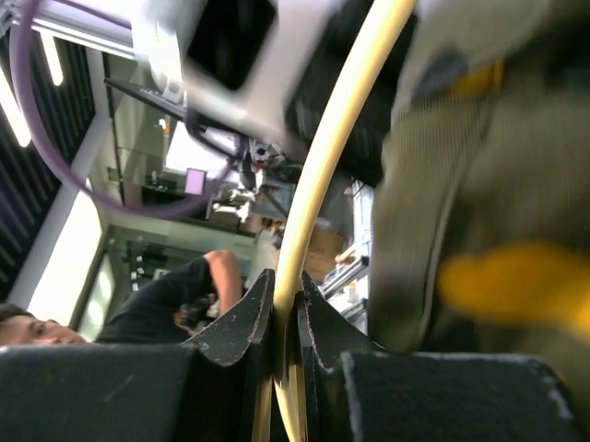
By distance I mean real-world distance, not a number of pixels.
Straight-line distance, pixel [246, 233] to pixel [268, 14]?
around 492.3 centimetres
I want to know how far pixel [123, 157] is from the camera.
around 436.6 centimetres
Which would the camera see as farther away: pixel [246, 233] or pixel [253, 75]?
pixel [246, 233]
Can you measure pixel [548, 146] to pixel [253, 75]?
around 10.0 centimetres
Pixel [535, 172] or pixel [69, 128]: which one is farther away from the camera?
pixel [69, 128]
